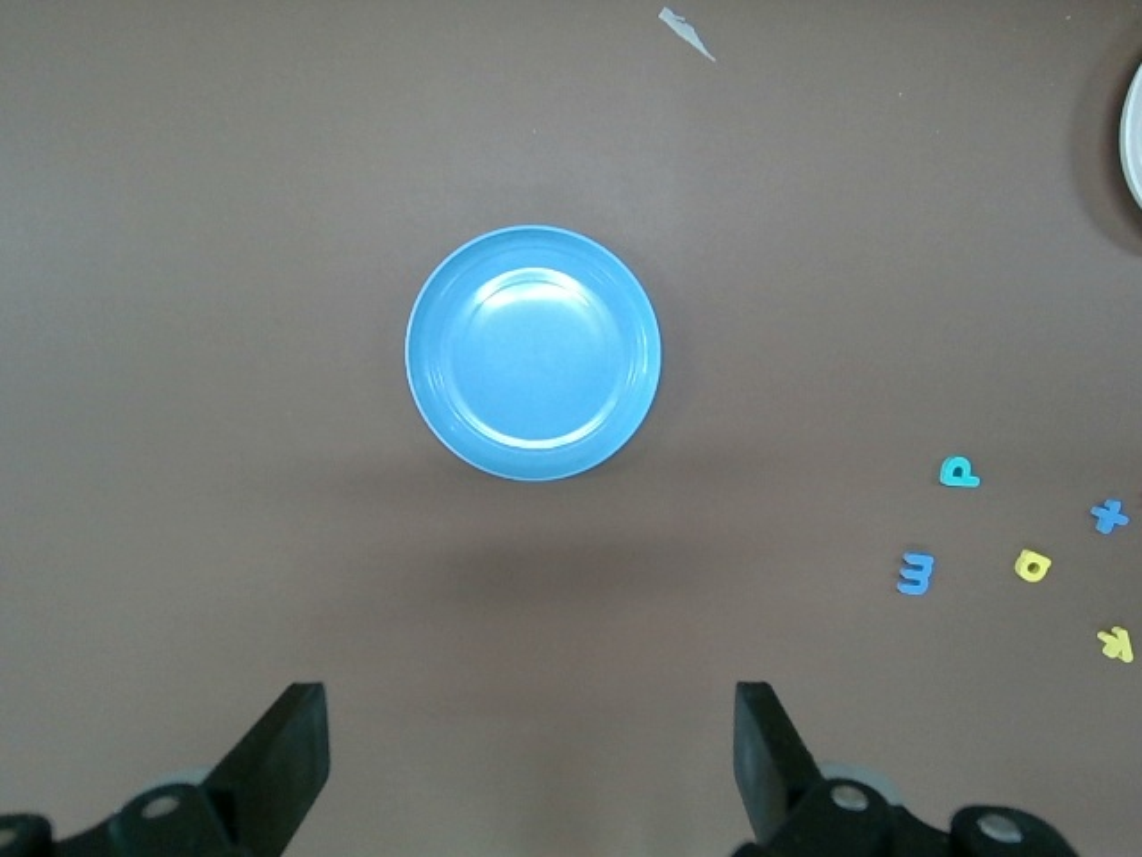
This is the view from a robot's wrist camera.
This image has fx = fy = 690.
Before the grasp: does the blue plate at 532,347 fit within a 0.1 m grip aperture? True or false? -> false
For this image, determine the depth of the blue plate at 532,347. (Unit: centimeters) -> 55.3 cm
